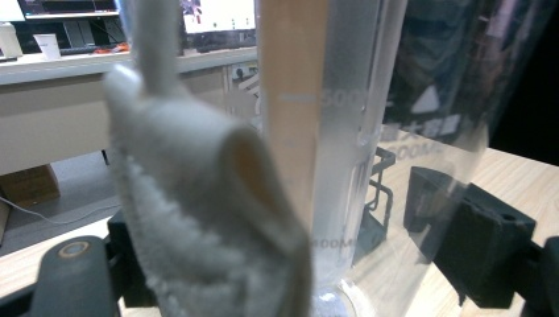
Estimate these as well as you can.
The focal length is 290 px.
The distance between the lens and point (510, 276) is 0.068 m.
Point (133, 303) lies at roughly 0.073 m from the camera.
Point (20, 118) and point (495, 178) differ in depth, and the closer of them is point (495, 178).
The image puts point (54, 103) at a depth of 1.206 m.
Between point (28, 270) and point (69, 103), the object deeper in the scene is point (69, 103).
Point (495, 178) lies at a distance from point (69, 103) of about 1.500 m.
